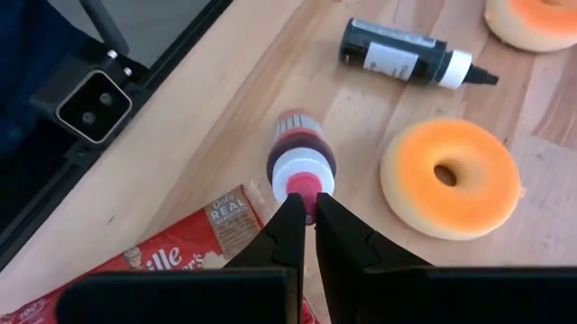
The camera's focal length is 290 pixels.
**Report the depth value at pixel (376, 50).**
0.220 meters

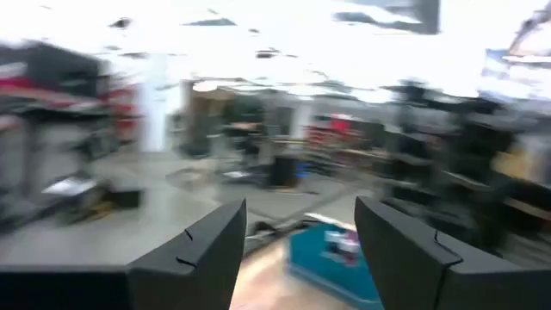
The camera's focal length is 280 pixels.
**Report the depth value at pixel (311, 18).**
4.331 meters

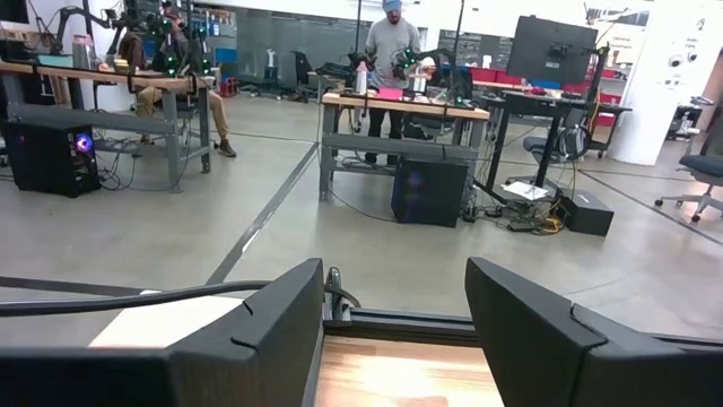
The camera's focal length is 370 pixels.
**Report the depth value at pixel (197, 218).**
2.391 meters

